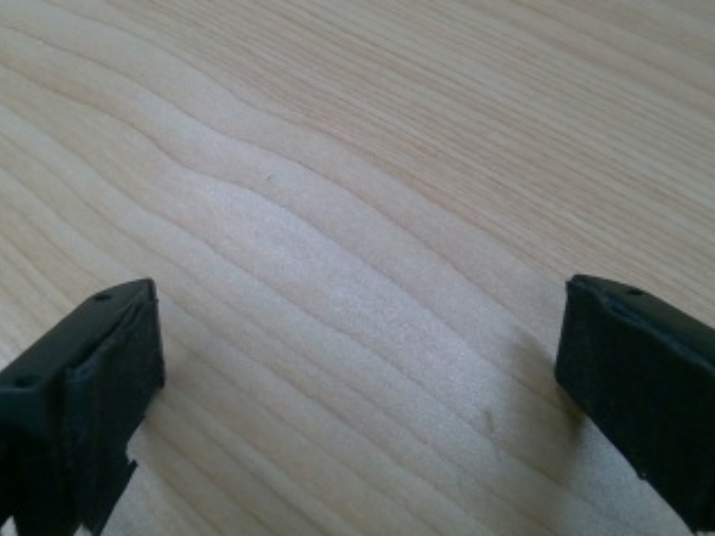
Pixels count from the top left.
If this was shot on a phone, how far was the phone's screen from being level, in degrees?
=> 29
